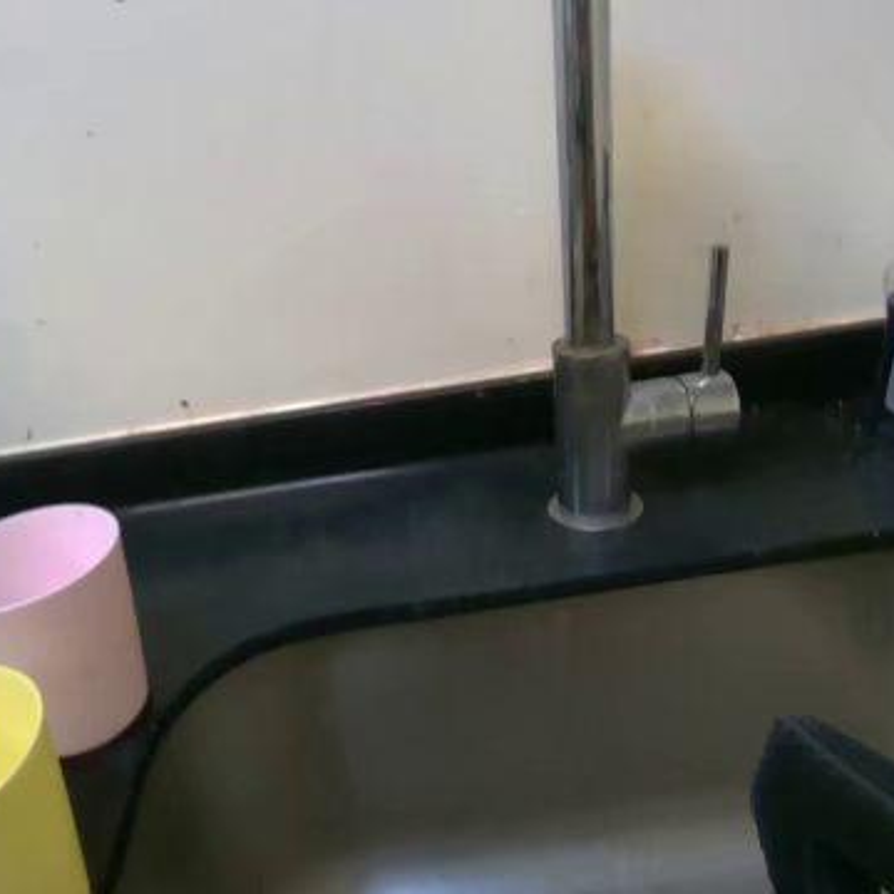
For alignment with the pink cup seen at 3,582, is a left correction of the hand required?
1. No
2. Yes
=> 2
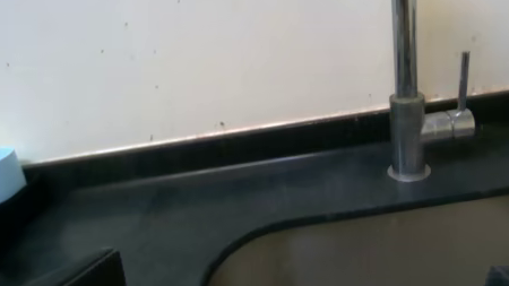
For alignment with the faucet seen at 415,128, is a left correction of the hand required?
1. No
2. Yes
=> 1
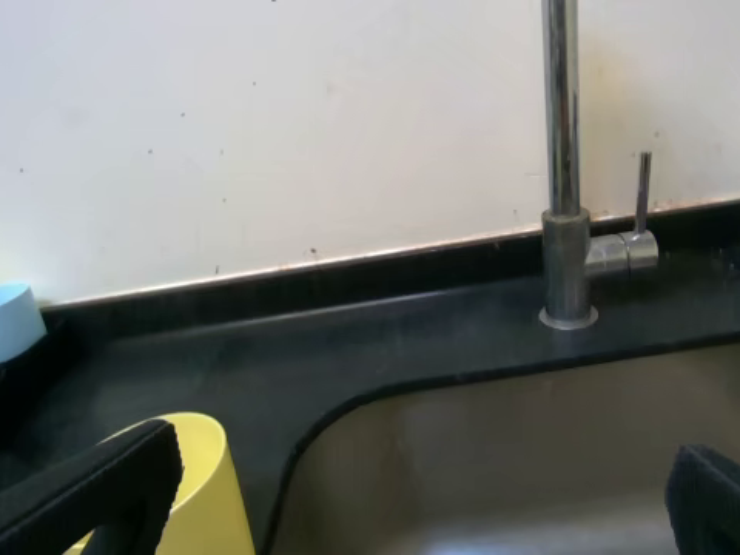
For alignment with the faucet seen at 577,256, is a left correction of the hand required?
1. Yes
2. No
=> 2
